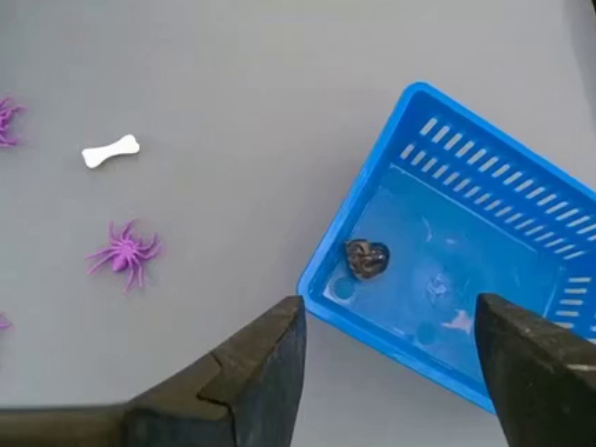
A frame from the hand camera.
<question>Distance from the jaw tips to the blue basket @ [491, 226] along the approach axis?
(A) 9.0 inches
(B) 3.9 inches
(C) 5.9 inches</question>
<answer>(C) 5.9 inches</answer>
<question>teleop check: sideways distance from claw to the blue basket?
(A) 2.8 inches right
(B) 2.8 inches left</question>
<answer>(A) 2.8 inches right</answer>
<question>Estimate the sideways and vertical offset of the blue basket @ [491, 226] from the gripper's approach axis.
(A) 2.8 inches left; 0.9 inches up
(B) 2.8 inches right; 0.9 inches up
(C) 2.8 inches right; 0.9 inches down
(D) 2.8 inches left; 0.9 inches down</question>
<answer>(C) 2.8 inches right; 0.9 inches down</answer>
